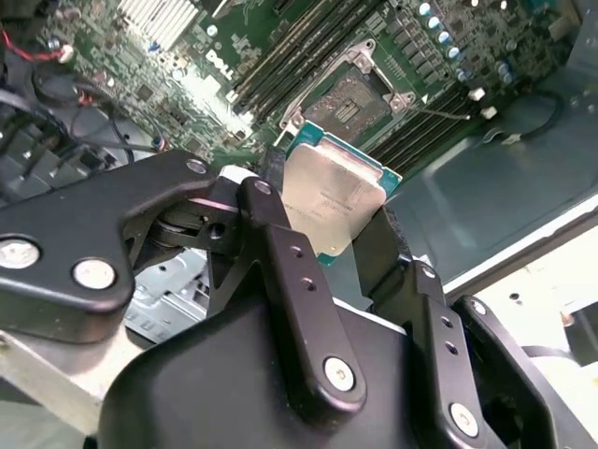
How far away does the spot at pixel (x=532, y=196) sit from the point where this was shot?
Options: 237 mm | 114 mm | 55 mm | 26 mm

237 mm

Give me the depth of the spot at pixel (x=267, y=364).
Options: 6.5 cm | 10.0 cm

6.5 cm

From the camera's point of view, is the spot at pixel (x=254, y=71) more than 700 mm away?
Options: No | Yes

No

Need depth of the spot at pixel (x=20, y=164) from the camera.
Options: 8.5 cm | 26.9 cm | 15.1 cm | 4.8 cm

26.9 cm

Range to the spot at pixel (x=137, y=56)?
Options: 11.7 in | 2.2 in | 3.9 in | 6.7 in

11.7 in

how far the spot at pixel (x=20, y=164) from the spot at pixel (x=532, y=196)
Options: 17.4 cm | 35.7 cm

35.7 cm

